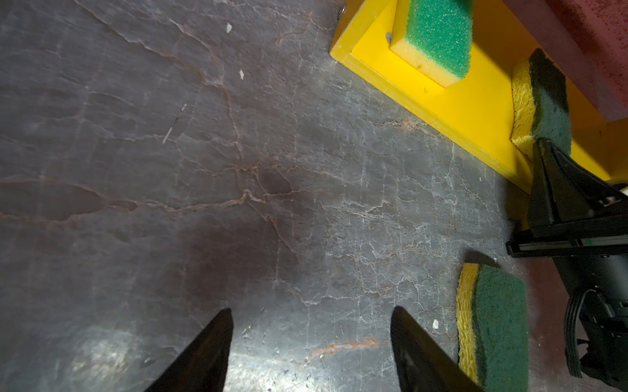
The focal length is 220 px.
What's the along-axis gap between the gripper tips and the bright green sponge, in centimeters? -> about 14.9 centimetres
Which way and how far, horizontally and vertically, to line the fingers up with the bright green sponge, in centimeters? -> 10.2 centimetres right, then 11.3 centimetres up
